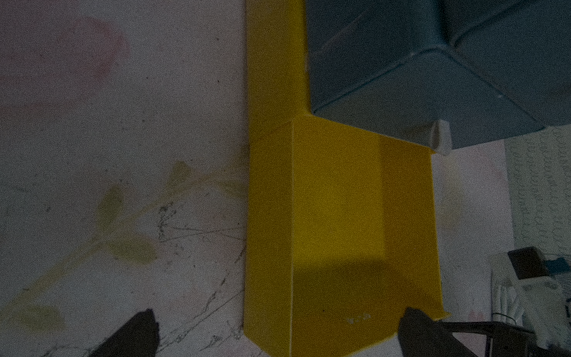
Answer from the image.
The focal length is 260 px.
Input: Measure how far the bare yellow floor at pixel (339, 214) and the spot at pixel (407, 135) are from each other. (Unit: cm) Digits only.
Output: 9.7
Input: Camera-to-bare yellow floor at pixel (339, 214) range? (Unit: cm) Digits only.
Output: 26.6
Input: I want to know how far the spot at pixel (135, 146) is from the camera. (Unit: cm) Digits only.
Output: 16.8
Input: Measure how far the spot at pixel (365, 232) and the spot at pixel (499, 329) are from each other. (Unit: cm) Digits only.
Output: 16.7
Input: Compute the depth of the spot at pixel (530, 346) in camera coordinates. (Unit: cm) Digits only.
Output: 25.8
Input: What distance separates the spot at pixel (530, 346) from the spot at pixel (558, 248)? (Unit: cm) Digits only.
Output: 52.2
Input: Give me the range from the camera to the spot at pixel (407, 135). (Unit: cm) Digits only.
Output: 20.7
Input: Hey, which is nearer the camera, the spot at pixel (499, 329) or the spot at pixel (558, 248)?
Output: spot at pixel (499, 329)
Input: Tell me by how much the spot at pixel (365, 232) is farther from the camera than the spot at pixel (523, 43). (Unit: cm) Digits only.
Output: 18.8
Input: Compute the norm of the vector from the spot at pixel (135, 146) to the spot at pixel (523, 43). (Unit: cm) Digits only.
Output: 20.2
